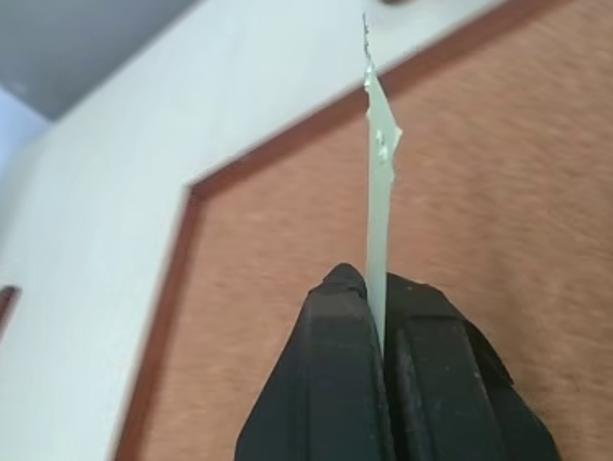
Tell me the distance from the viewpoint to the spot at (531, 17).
22.1 cm

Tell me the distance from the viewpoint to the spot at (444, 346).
7.1 cm

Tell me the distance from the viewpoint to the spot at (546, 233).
16.9 cm

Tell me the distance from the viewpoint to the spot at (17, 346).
42.0 cm

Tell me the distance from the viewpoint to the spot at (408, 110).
24.2 cm

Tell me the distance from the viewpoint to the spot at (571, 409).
13.9 cm

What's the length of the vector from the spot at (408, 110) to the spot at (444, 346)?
18.2 cm

